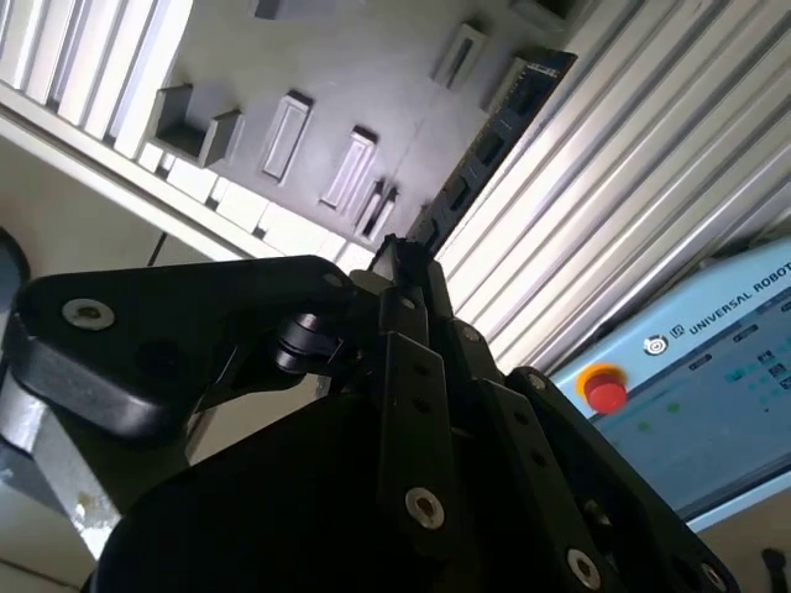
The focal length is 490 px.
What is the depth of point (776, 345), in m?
0.354
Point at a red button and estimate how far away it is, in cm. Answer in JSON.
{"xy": [606, 392], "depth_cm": 35.5}
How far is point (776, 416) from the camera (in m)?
0.385
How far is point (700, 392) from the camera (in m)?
0.378
